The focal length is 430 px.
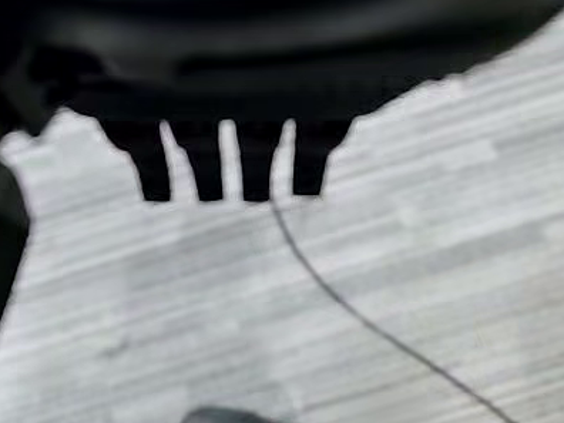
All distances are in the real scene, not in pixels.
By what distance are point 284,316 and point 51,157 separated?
449mm

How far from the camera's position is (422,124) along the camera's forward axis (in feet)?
2.277

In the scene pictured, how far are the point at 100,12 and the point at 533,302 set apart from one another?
0.705 metres

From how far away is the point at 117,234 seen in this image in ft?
2.098

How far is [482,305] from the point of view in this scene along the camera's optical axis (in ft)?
2.070

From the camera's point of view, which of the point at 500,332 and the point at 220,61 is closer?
the point at 220,61

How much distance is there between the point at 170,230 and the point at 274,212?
161mm

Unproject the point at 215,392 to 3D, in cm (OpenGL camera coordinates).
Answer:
(-9.2, -24.9, -58.9)

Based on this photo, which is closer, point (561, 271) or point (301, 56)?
point (301, 56)

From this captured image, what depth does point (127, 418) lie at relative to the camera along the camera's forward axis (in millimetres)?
579

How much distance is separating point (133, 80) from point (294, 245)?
0.581 meters

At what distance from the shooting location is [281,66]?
2.63 inches

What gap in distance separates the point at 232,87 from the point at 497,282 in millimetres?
658

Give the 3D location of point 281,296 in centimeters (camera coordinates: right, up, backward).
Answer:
(-0.3, -12.3, -62.3)

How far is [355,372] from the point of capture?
0.604 meters

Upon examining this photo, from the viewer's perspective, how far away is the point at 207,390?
58.9 cm

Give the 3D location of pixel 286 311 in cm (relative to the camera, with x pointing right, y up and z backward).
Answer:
(0.5, -14.2, -61.9)

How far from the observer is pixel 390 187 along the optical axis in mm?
668

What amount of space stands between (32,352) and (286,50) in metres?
0.687

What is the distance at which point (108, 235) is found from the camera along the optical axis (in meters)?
0.639

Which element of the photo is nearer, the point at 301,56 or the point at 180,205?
the point at 301,56
